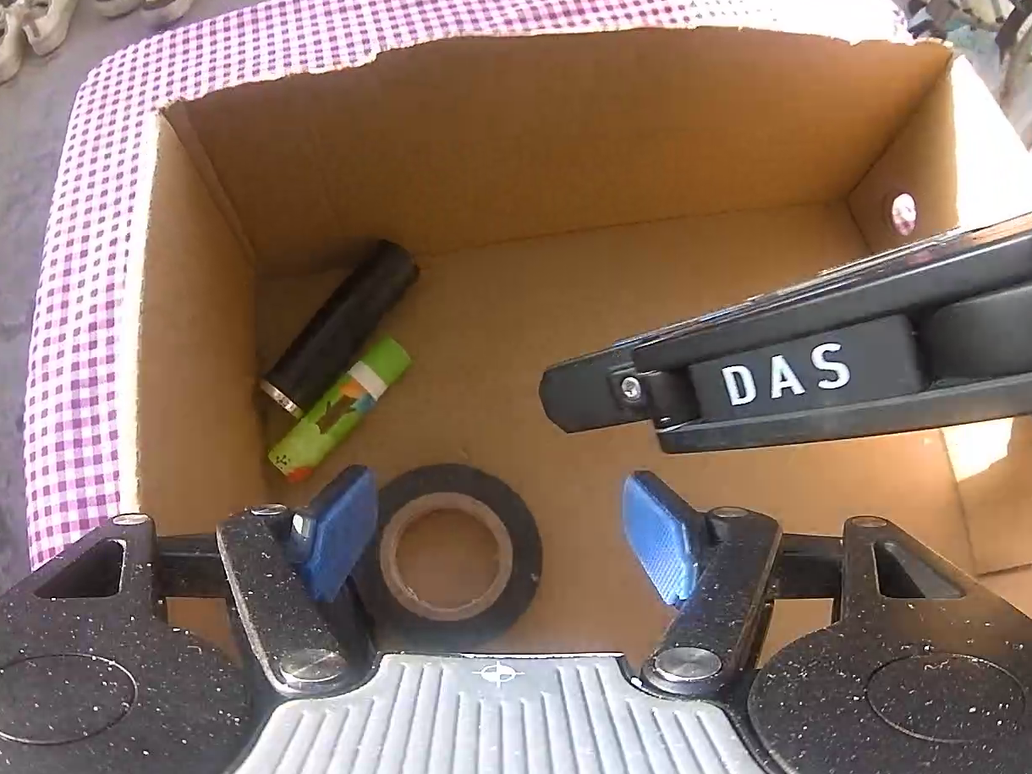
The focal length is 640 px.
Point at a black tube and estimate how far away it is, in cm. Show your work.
Pixel: (351, 315)
Endpoints: (320, 308), (364, 345)
Apparent span = √((364 − 320)² + (345 − 308)²) = 57 px
Physical span ≈ 2.1 cm
Depth = focal length × physical span / apparent span = 640 × 2.1 / 57 = 23.6 cm
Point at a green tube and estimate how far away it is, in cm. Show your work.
Pixel: (337, 414)
Endpoints: (281, 471), (401, 347)
Apparent span = √((401 − 281)² + (471 − 347)²) = 173 px
Physical span ≈ 6.2 cm
Depth = focal length × physical span / apparent span = 640 × 6.2 / 173 = 22.9 cm
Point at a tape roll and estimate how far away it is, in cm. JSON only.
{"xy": [449, 486], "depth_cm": 21.0}
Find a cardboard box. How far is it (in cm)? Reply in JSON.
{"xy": [581, 193], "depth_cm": 24.8}
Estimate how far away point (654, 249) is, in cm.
26.5
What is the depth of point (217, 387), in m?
0.175
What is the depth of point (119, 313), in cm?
24.3
